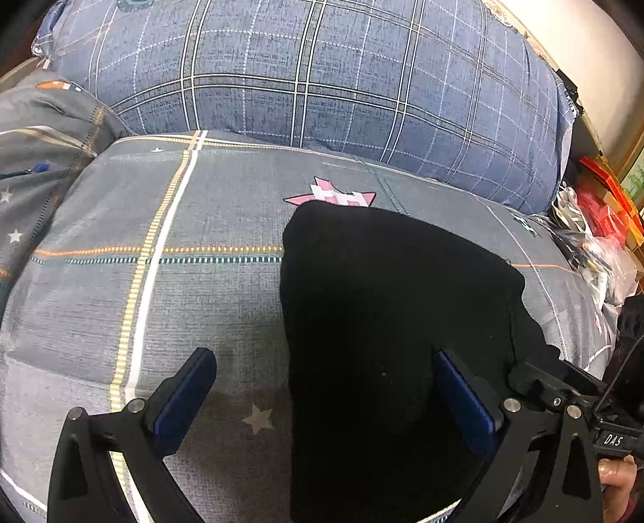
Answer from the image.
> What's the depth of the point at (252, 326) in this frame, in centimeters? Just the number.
14.6
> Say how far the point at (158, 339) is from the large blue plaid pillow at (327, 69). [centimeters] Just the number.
36.9
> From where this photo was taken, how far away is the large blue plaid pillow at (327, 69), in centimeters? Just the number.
28.5
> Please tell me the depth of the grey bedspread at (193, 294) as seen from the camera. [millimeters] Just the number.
148
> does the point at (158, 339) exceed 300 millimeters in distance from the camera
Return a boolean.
False
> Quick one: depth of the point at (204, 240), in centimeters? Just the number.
17.7
